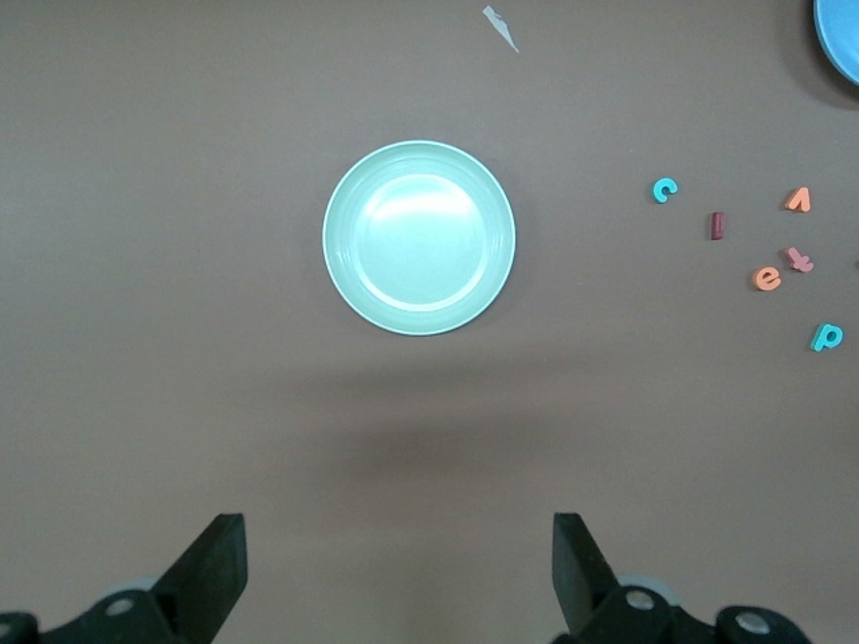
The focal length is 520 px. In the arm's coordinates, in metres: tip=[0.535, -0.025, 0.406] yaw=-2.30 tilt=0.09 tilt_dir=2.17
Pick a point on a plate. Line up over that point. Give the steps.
Plate: at (419, 231)
Spot straight below the gripper: (432, 320)
Gap right in the image ≈ -0.011 m
Gap up in the image ≈ 0.093 m
Image right, in the arm's axes = (cos(yaw), sin(yaw)) = (cos(-2.30), sin(-2.30)) = (-0.666, -0.746)
Image up, in the arm's axes = (-sin(yaw), cos(yaw)) = (0.746, -0.666)
Move = gap right * image right + gap up * image up = -0.011 * (-0.666, -0.746) + 0.093 * (0.746, -0.666) = (0.077, -0.054) m
Target = tip + move = (0.535, -0.025) + (0.077, -0.054) = (0.612, -0.079) m
Length of the move = sqrt(0.077^2 + (-0.054)^2) = 0.094 m
Lined up to begin with (within 0.02 m)? 0.094 >= 0.02, so no
